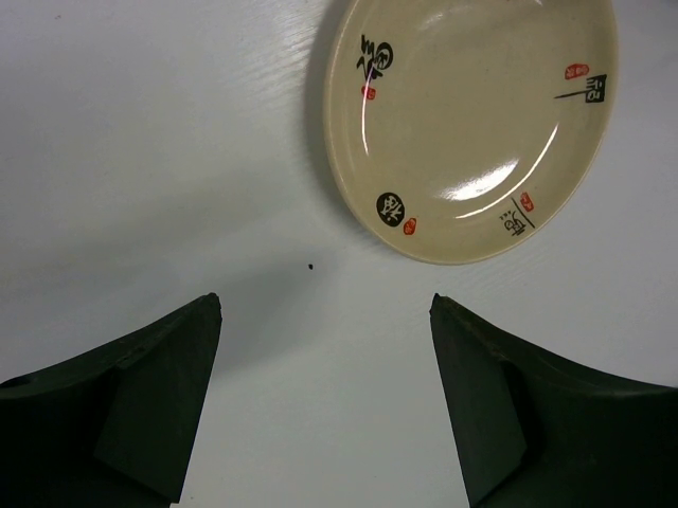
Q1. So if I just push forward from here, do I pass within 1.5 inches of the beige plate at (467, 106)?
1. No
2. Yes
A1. 1

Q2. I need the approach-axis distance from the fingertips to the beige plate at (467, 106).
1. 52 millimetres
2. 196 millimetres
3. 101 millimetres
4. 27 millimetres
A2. 3

